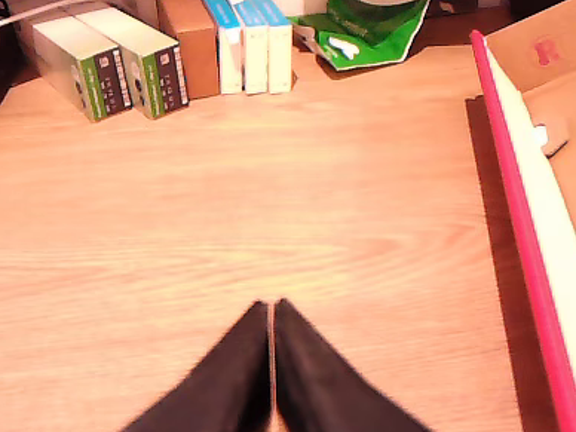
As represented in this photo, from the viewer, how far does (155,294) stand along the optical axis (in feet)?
1.075

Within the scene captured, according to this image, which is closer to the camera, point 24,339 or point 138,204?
point 24,339

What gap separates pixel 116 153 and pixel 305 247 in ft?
0.541

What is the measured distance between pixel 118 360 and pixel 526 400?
16.8 centimetres

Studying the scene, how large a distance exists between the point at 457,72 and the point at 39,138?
1.025 ft

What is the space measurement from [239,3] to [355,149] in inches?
6.93

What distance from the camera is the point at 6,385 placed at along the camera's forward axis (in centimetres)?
28.7

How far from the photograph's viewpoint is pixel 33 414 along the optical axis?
27.4 centimetres

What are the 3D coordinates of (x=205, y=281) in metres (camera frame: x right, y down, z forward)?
(-0.041, 0.032, 0.333)

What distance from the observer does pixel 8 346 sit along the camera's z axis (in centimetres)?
30.5

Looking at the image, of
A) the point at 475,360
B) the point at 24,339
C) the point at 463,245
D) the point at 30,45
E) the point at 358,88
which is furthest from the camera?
the point at 30,45

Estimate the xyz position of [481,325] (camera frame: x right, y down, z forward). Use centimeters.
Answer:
(8.3, 4.7, 29.9)

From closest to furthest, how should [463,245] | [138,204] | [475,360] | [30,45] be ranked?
[475,360] → [463,245] → [138,204] → [30,45]

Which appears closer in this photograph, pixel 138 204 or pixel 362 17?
pixel 138 204

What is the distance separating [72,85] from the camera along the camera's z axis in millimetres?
492

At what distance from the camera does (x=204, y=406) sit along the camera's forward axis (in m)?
0.091

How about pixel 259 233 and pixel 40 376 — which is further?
pixel 259 233

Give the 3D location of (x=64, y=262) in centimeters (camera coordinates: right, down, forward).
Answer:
(-11.8, 2.4, 35.3)

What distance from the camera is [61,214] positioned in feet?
1.274

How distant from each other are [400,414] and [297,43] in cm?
51.6

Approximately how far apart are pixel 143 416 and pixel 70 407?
206mm

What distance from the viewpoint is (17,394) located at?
283 millimetres

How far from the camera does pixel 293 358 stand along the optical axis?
0.106 metres
